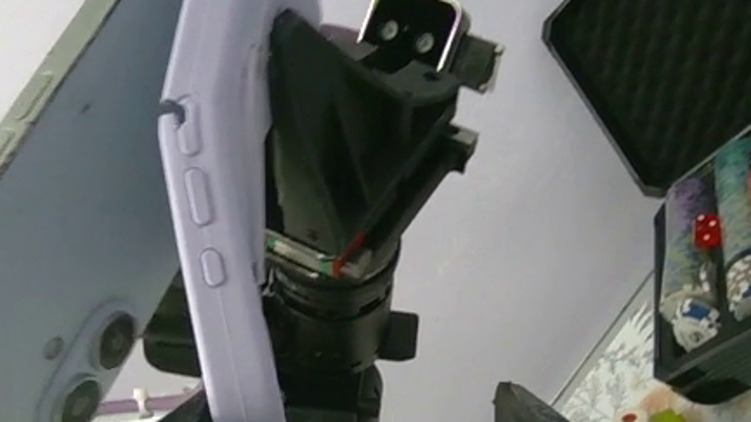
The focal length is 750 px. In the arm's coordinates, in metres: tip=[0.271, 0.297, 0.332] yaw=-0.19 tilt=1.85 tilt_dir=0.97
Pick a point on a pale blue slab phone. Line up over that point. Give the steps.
Pale blue slab phone: pixel (33, 214)
Spot straight below the gripper: (363, 399)
Gap right in the image ≈ -0.005 m
Gap up in the image ≈ 0.003 m
Image right, in the arm's axes = (cos(yaw), sin(yaw)) = (cos(-0.19), sin(-0.19)) = (0.982, -0.189)
Image up, in the arm's axes = (-sin(yaw), cos(yaw)) = (0.189, 0.982)
Move = gap right · image right + gap up · image up = -0.005 · (0.982, -0.189) + 0.003 · (0.189, 0.982) = (-0.004, 0.004) m
Target = tip + move = (0.271, 0.297) + (-0.004, 0.004) = (0.267, 0.301) m
Length of the move = √((-0.004)² + 0.004²) = 0.006 m
Already lined up (within 0.02 m)? 0.006 < 0.02, so yes
